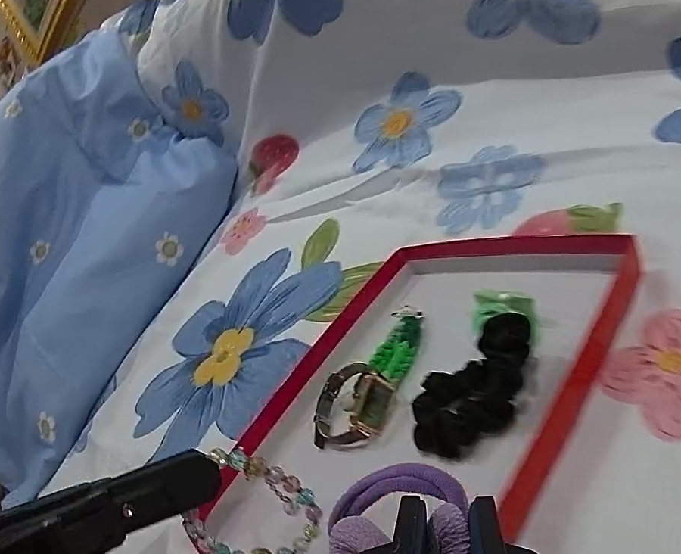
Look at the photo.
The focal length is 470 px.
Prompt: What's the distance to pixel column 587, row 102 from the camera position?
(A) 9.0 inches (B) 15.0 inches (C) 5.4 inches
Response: B

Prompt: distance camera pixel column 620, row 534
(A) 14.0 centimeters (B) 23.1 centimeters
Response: A

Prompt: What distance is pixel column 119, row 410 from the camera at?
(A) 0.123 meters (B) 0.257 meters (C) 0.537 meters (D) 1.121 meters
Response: C

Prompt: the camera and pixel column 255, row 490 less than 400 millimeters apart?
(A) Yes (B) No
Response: A

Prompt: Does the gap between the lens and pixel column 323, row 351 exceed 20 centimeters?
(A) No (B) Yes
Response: B

